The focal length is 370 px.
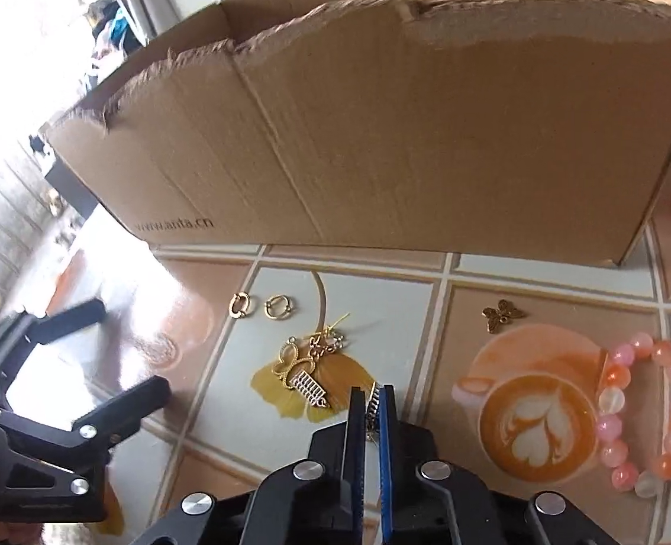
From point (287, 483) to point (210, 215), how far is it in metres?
0.19

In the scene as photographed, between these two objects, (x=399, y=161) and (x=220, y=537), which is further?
(x=399, y=161)

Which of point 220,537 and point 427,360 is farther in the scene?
point 427,360

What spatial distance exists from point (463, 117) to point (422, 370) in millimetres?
116

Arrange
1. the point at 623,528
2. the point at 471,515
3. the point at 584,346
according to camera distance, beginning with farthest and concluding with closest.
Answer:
the point at 584,346
the point at 623,528
the point at 471,515

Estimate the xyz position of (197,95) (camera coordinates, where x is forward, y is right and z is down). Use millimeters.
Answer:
(147, -65, -82)

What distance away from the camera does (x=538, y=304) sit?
167 mm

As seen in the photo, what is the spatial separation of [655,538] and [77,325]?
397 mm

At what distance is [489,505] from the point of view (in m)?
0.06

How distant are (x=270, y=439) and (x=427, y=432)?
0.332ft

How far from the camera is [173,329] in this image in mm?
240

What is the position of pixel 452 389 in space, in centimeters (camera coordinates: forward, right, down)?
(15.9, 5.5, 5.4)

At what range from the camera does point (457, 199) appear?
16.4 centimetres

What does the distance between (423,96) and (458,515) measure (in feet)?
0.44

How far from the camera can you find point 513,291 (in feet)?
0.58

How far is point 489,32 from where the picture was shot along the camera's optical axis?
9.3 centimetres

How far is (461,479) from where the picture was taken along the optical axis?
0.247 ft

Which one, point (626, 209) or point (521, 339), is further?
point (521, 339)

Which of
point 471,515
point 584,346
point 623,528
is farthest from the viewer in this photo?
point 584,346

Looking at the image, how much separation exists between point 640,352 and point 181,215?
28.8 centimetres

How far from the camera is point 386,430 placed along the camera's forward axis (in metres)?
0.10

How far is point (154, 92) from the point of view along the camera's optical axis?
0.15 meters

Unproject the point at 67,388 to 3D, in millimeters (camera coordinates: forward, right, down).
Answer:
(247, -239, 90)
